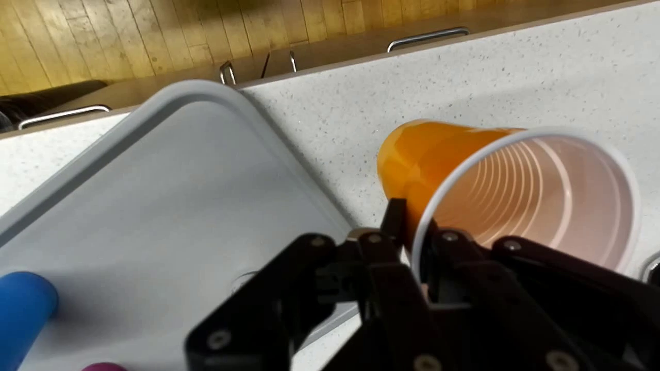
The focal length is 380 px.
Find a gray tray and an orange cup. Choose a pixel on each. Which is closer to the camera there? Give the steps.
Gray tray: at (177, 205), depth ≈ 36.2 cm
Orange cup: at (537, 184), depth ≈ 20.0 cm
Depths: 20.0 < 36.2
Answer: orange cup
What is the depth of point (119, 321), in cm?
40.5
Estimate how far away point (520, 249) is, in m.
0.120
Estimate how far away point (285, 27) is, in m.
1.124
